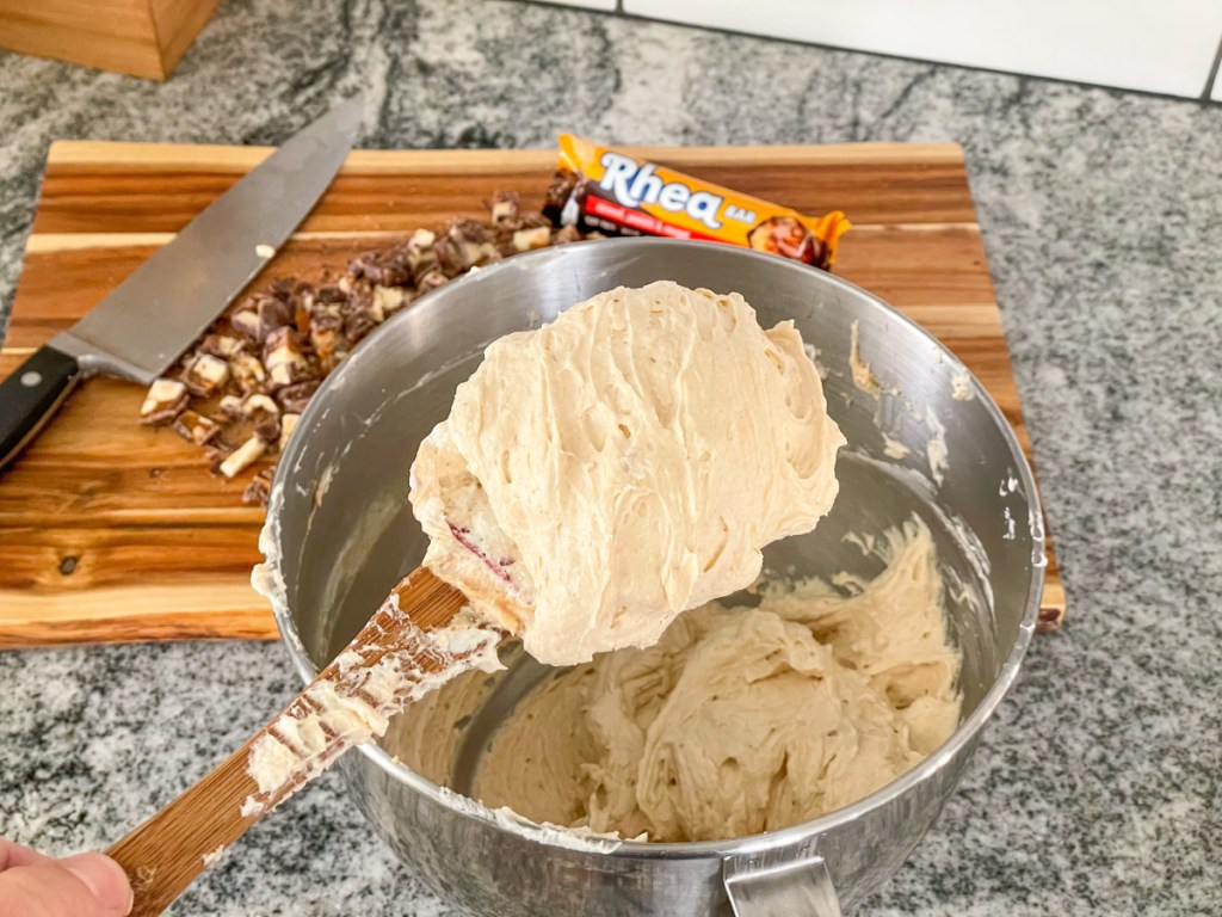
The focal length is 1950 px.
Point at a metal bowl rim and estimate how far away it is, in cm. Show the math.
Pixel: (764, 836)
Endpoints: (275, 488), (1026, 641)
Span in the image = √((1026 − 275)² + (641 − 488)²) = 766 px
True span ≈ 20.5 cm
Distance from the camera = focal length × true span ÷ span in the image = 1950 × 20.5 ÷ 766 = 52.2 cm
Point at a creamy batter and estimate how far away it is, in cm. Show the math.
Pixel: (726, 711)
Endpoints: (408, 764), (956, 652)
Span in the image = √((956 − 408)² + (764 − 652)²) = 559 px
True span ≈ 18.5 cm
Distance from the camera = focal length × true span ÷ span in the image = 1950 × 18.5 ÷ 559 = 64.5 cm
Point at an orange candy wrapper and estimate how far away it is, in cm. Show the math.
Pixel: (678, 207)
Endpoints: (556, 177), (837, 241)
Span in the image = √((837 − 556)² + (241 − 177)²) = 288 px
True span ≈ 11.6 cm
Distance from the camera = focal length × true span ÷ span in the image = 1950 × 11.6 ÷ 288 = 78.5 cm
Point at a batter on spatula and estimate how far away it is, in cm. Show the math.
Pixel: (623, 468)
Endpoints: (429, 567), (814, 369)
Span in the image = √((814 − 429)² + (567 − 369)²) = 433 px
True span ≈ 12.3 cm
Distance from the camera = focal length × true span ÷ span in the image = 1950 × 12.3 ÷ 433 = 55.4 cm
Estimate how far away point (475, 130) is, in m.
0.880
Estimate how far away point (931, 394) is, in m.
0.635
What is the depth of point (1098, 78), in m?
0.899
